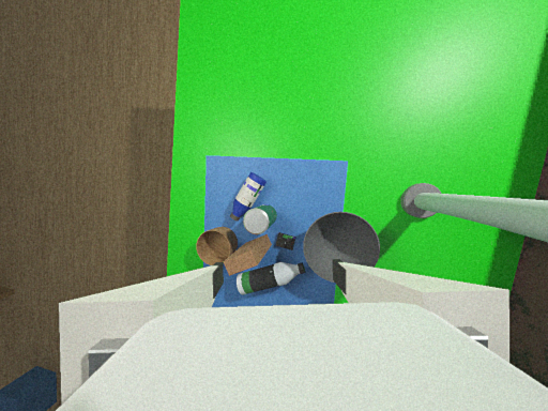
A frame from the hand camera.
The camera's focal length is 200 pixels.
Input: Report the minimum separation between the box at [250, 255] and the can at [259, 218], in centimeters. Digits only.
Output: 2.5
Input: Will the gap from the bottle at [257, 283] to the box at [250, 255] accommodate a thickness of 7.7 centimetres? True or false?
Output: False
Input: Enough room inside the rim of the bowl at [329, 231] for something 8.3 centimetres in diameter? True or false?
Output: True
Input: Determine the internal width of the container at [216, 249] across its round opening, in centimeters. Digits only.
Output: 10.3
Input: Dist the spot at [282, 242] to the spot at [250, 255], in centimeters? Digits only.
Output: 16.3
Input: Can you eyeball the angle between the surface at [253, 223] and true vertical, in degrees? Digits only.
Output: 90
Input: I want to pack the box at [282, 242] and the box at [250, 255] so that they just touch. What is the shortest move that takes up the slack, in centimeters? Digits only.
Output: 1.3
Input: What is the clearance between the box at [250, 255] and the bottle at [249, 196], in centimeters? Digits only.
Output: 7.2
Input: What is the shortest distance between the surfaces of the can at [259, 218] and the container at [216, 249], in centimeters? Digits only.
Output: 8.4
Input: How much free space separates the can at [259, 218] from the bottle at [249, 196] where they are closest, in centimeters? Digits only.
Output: 1.4
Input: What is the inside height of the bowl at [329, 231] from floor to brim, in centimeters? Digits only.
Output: 8.6
